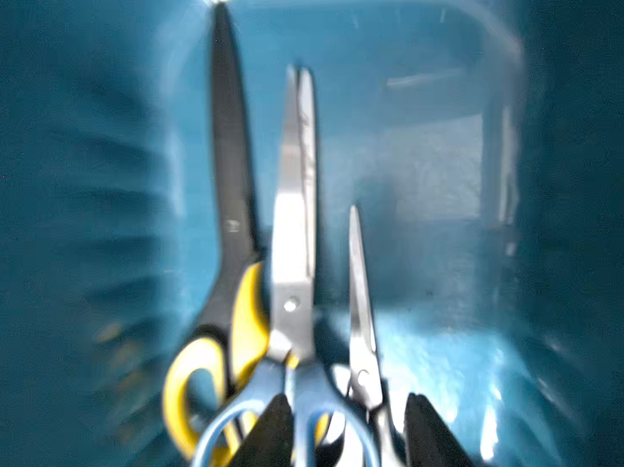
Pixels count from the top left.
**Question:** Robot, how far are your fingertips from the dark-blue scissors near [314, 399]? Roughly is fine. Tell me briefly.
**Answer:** I estimate 2cm.

